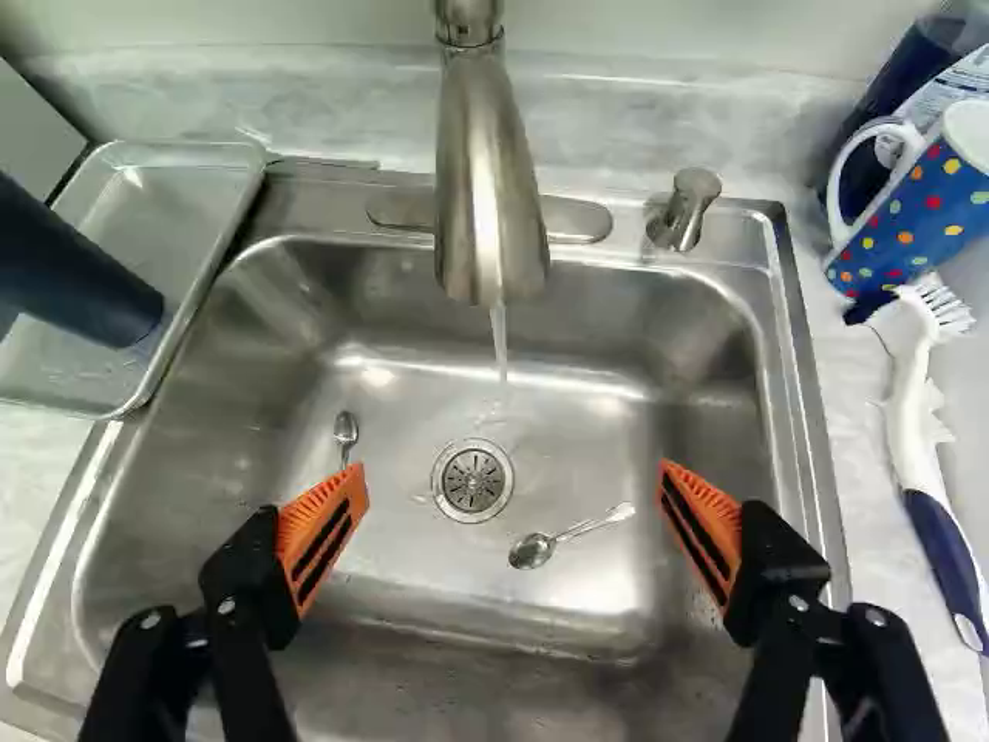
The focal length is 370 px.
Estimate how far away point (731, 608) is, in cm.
11.9
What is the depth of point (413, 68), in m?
0.351
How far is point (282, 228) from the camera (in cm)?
40.1
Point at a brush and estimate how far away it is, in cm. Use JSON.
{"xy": [920, 449], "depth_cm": 27.8}
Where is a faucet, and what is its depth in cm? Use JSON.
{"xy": [490, 186], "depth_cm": 14.6}
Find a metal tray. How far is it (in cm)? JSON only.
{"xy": [172, 172], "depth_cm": 43.5}
